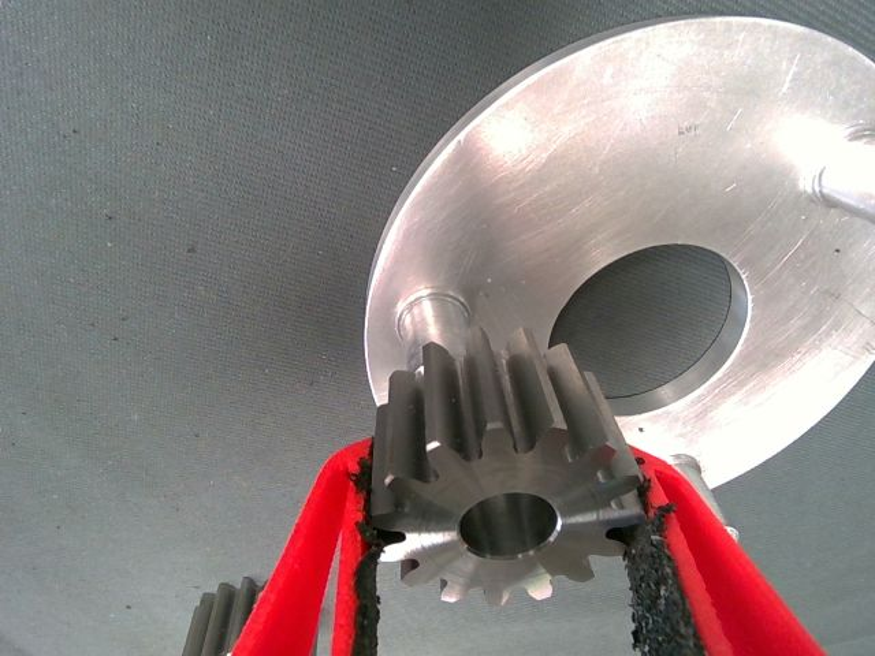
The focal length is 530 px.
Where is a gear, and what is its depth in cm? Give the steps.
Position in the image: (506, 468)
Endpoints: (373, 463), (638, 472)
Size in the image = √((638 − 373)² + (472 − 463)²) = 265 px
Actual size ≈ 3.9 cm
Depth = focal length × actual size ÷ size in the image = 530 × 3.9 ÷ 265 = 7.8 cm
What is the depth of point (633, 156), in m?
0.10
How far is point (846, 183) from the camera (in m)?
0.10
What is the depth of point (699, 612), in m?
0.07
